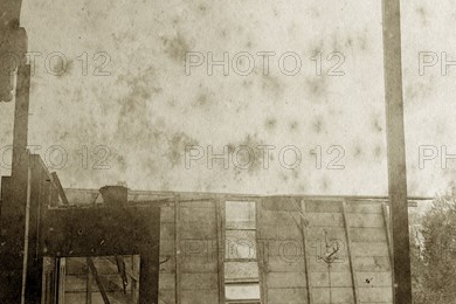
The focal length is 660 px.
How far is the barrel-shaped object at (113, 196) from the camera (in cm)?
390.4
